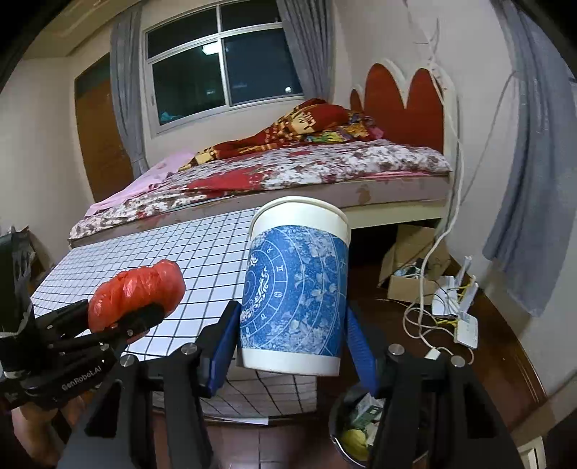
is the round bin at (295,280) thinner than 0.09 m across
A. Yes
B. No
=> A
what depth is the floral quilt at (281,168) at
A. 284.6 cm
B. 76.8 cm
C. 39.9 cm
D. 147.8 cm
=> B
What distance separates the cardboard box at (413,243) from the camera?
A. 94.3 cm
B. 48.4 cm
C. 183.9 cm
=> A
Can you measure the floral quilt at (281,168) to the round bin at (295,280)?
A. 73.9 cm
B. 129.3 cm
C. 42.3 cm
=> A
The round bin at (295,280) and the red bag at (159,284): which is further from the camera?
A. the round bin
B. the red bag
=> B
